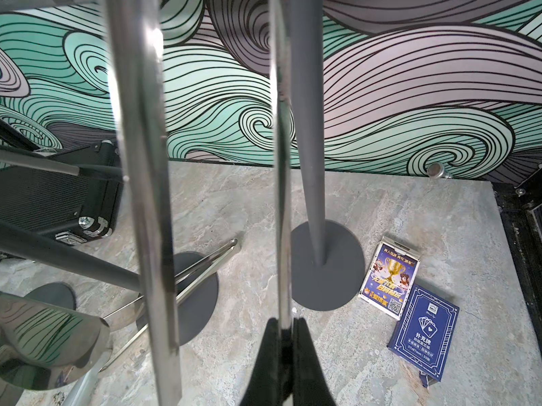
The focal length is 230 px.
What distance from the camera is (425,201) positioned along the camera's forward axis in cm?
38.6

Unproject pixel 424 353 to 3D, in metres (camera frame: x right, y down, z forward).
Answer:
(0.197, 0.179, 0.281)

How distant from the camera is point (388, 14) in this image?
0.815ft

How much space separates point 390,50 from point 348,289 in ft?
1.03

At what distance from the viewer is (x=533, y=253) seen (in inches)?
13.37

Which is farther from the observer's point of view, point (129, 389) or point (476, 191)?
point (476, 191)

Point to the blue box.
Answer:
(425, 331)

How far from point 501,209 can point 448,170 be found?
0.10 meters

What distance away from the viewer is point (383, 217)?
39.1 centimetres

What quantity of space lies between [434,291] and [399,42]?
32.3cm

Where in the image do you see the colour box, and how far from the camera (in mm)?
[389, 277], 331 mm

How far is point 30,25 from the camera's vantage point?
0.39 m

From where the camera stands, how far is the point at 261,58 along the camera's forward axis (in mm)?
338

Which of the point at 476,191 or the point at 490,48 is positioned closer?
the point at 490,48

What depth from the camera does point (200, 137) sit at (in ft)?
1.67

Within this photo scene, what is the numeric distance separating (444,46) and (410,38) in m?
0.04

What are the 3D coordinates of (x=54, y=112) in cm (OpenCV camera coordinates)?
(-49.9, -19.6, 55.9)

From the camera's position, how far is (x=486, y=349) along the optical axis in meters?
0.28

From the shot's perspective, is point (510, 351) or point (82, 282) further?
point (82, 282)
